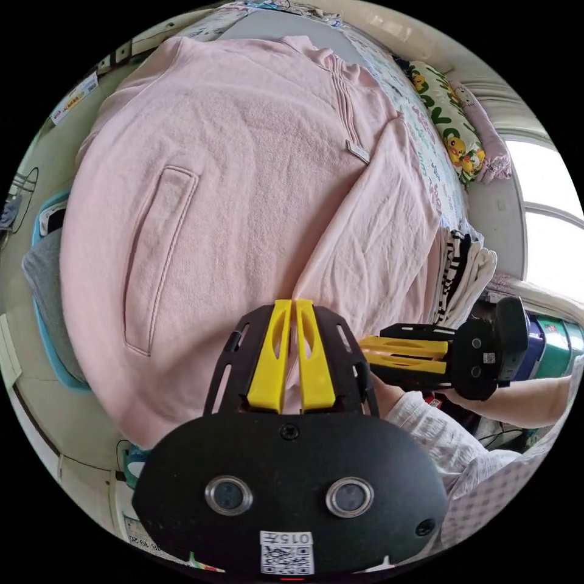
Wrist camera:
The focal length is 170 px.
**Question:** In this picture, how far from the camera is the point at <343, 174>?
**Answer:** 7.7 inches.

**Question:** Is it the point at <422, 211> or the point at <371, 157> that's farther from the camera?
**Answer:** The point at <422, 211>.

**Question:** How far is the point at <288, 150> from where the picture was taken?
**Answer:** 6.2 inches.

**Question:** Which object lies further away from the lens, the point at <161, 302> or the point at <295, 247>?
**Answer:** The point at <295, 247>.

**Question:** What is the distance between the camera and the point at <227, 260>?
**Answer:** 6.2 inches.

